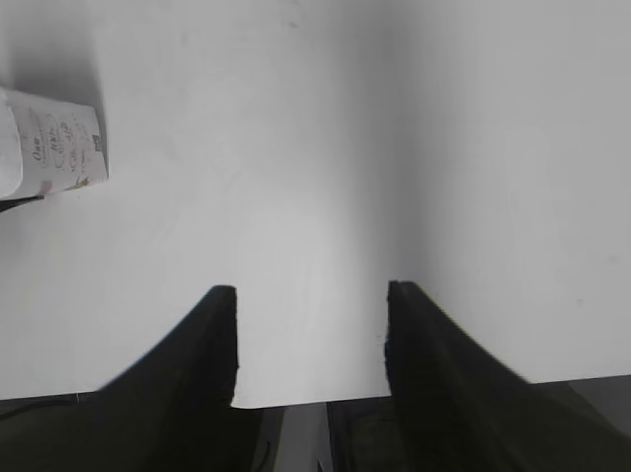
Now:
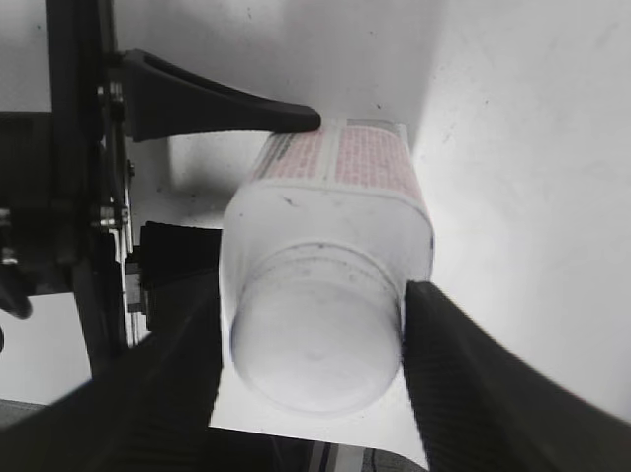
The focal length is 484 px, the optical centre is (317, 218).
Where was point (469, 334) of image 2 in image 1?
on the gripper
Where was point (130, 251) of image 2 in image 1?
out of view
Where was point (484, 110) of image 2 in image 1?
[151, 94]
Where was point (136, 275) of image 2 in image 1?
out of view
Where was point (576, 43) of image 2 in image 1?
[184, 47]
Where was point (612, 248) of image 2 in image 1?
[259, 165]
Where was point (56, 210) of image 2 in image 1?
out of view
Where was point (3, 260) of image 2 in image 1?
out of view
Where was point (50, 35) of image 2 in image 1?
out of view
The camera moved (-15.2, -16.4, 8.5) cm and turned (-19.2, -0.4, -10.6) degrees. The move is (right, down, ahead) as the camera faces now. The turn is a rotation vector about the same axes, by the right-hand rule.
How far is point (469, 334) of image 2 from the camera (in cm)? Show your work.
Same point in image 1: it moves with the camera, so can't triangulate
Depth by eye ≈ 9.2 cm
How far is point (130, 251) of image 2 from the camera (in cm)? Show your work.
Same point in image 1: out of view, so can't triangulate
Depth by eye ≈ 19.1 cm
